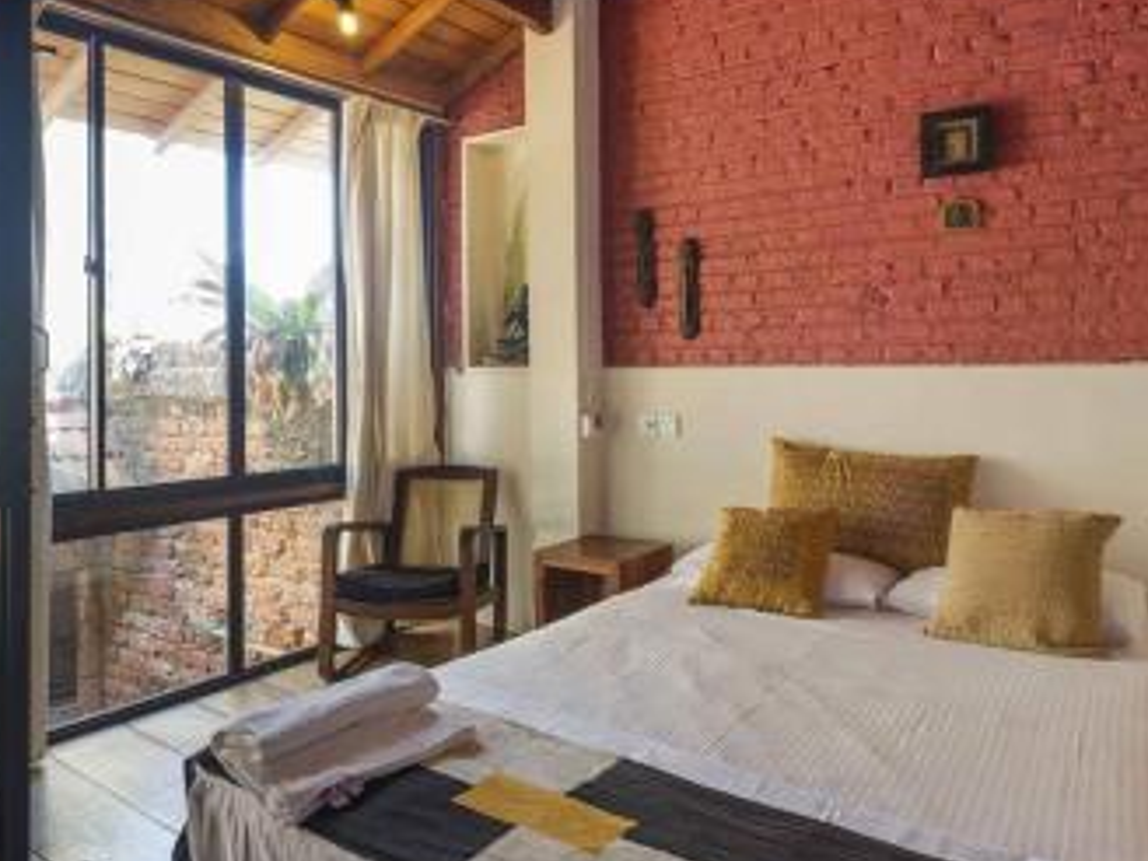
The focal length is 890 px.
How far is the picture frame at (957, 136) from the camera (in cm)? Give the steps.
Endpoints: (918, 141), (996, 141)
Actual span ≈ 28.2 cm
Span in the image = 996 - 918 = 78 px
Distance = focal length * actual span / span in the image = 890 * 28.2 / 78 = 321.8 cm
